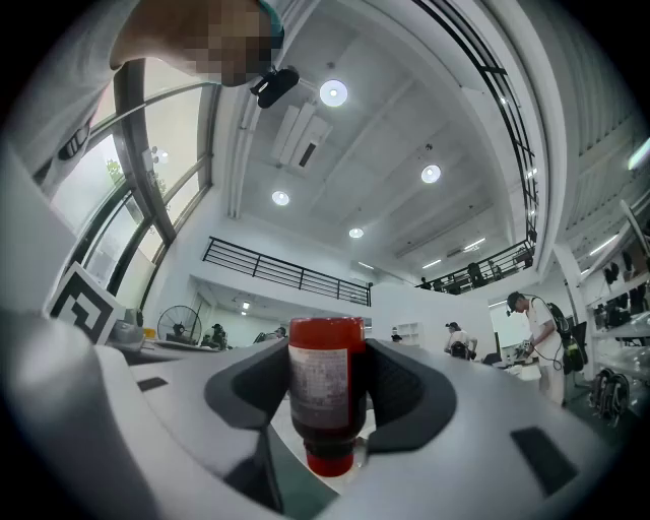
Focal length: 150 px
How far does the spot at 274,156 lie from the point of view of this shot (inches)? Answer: 135.3 in.
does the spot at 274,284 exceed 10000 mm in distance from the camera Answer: No.
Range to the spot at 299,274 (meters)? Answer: 5.192 m.
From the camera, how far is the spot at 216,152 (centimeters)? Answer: 263.6 cm.
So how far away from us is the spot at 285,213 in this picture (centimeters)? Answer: 597.0 cm.
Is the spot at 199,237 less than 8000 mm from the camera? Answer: Yes.
